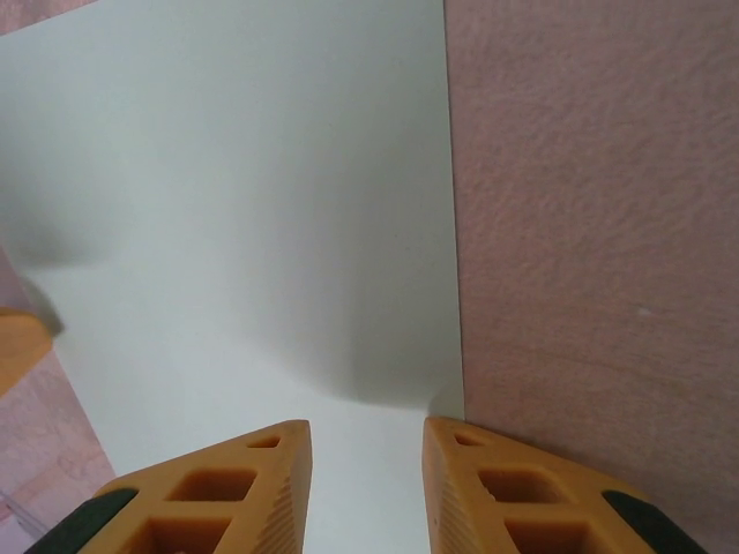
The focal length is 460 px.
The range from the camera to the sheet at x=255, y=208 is 9 cm.
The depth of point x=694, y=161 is 5 cm.
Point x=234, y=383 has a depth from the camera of 13 cm.
